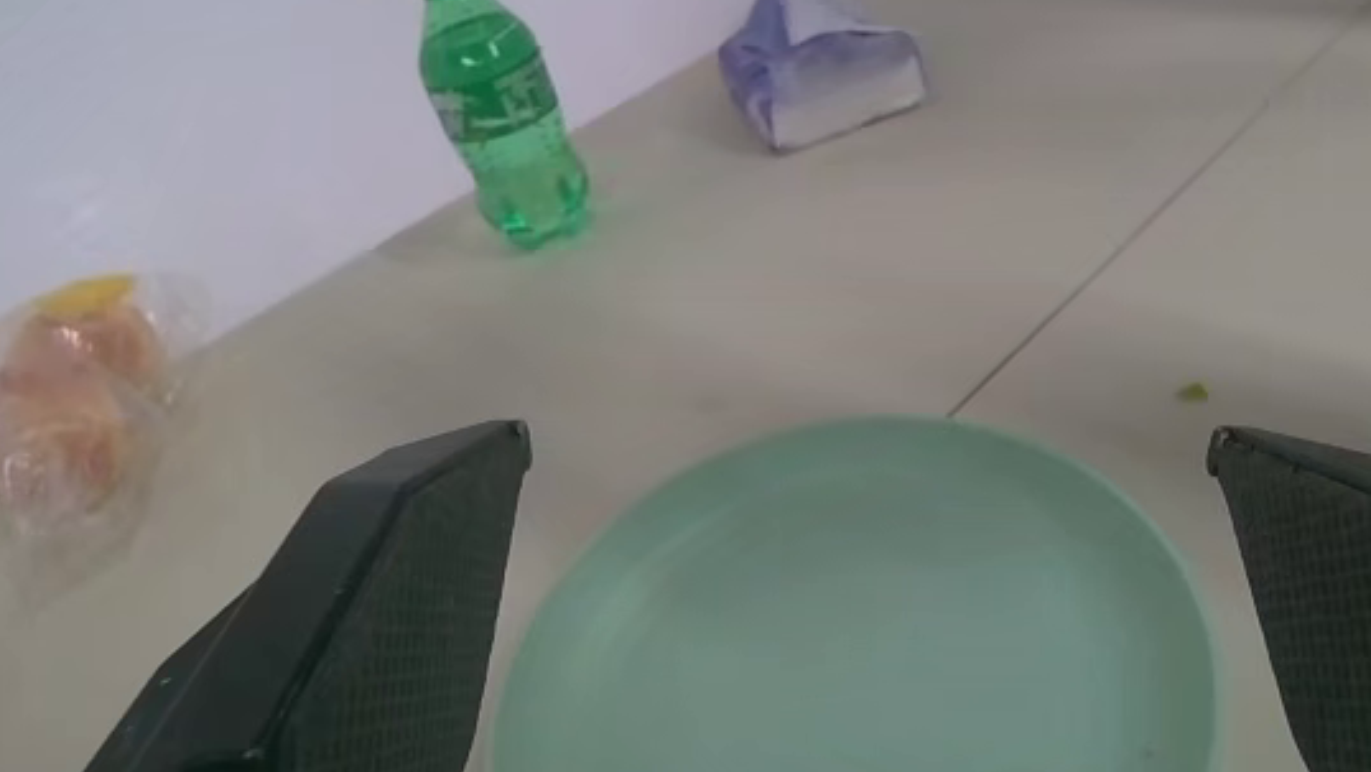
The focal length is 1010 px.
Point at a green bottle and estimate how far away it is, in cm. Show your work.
Location: (500, 92)
Opposite edges: (437, 111), (545, 68)
Size in the image = √((545 − 437)² + (111 − 68)²) = 116 px
Physical size ≈ 6.0 cm
Distance = focal length × physical size ÷ size in the image = 1010 × 6.0 ÷ 116 = 52.2 cm
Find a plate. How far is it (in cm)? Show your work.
Location: (854, 707)
Opposite edges: (503, 700), (1214, 700)
Size in the image = 1214 − 503 = 711 px
Physical size ≈ 19.9 cm
Distance = focal length × physical size ÷ size in the image = 1010 × 19.9 ÷ 711 = 28.3 cm
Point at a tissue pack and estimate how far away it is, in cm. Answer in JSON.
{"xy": [816, 64], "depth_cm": 56.0}
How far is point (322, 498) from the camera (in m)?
0.077
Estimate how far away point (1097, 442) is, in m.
0.346
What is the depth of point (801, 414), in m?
0.392
